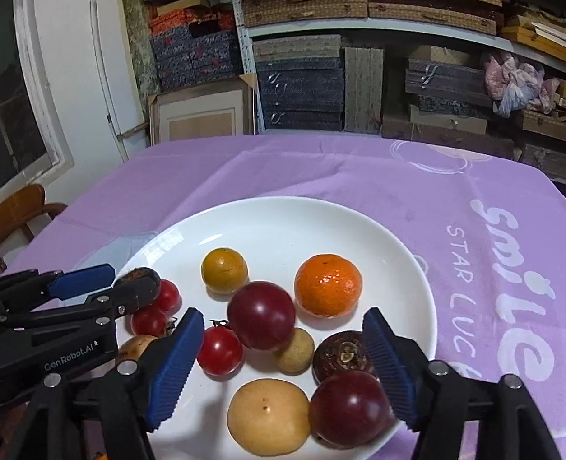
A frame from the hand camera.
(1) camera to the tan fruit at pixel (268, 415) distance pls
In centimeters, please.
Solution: Somewhere near 11.3 cm.
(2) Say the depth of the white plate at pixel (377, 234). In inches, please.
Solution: It's 8.9 in away.
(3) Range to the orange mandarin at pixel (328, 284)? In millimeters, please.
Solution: Approximately 175 mm.
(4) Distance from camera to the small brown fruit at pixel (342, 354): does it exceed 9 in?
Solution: no
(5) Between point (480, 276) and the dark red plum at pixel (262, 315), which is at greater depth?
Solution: The more distant is point (480, 276).
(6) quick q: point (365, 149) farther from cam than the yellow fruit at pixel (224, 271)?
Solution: yes
